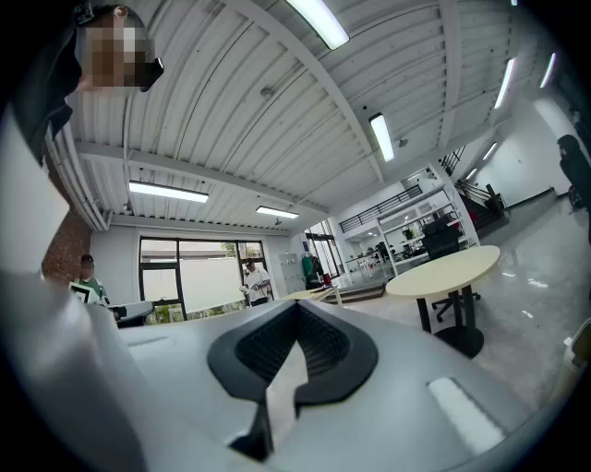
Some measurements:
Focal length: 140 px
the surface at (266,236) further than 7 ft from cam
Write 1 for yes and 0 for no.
1
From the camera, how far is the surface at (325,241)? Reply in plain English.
21.0 ft or so.
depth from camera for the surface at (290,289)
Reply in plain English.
It's 13.1 ft away.
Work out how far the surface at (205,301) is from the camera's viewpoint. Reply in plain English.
Estimated at 9.6 ft.
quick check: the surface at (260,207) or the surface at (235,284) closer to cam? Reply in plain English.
That would be the surface at (260,207).
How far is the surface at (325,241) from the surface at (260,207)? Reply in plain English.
It's about 14.1 ft.
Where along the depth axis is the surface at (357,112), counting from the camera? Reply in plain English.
Looks like 5.0 ft.
